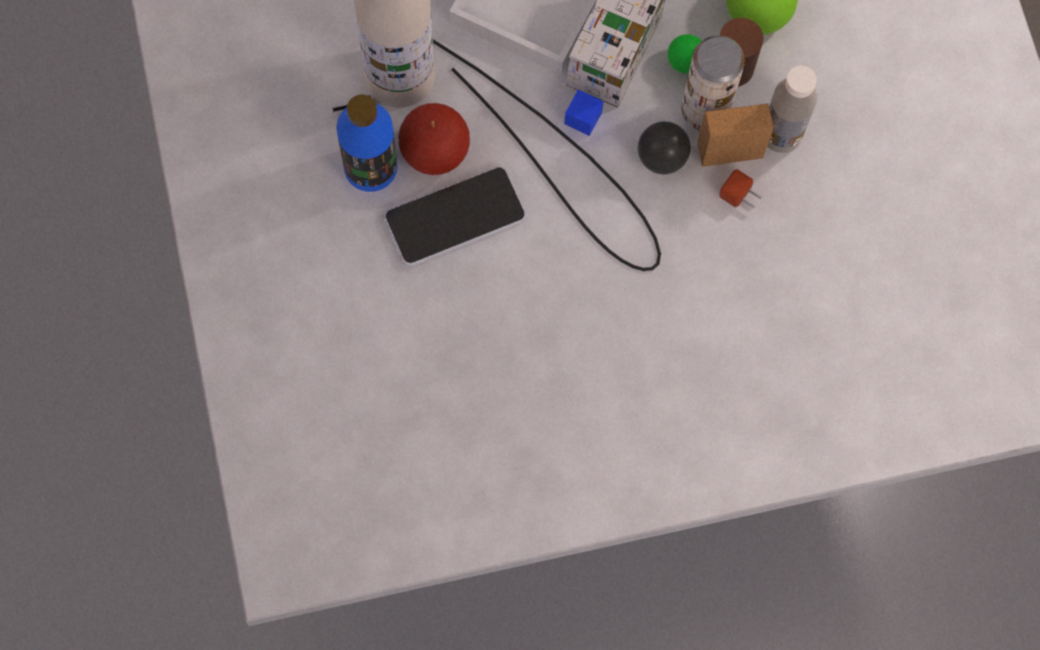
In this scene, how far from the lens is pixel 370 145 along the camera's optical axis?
1.96 metres

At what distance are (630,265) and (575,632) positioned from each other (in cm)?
92.4

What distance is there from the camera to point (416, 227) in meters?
2.05

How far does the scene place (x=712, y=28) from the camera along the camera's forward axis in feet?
7.00

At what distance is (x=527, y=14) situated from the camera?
6.999ft

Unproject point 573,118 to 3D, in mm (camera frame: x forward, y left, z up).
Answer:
(2071, -57, 222)

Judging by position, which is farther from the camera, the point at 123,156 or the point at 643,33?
the point at 123,156

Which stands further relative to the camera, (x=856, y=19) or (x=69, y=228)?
(x=69, y=228)

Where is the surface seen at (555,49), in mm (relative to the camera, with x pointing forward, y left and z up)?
(2121, -39, 303)

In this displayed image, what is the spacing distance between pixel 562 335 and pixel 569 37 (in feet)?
1.09

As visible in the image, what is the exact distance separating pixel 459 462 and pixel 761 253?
393mm

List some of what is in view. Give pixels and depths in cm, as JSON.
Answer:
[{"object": "ball", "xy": [682, 52], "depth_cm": 208.1}, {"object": "box", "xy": [734, 135], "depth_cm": 201.2}]

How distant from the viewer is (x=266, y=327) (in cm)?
202.3

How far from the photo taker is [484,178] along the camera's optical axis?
2068mm

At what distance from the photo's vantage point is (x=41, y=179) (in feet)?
9.89

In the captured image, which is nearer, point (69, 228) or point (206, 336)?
point (206, 336)

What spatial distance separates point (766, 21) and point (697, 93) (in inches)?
5.31

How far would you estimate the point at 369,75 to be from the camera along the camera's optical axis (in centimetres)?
205.5
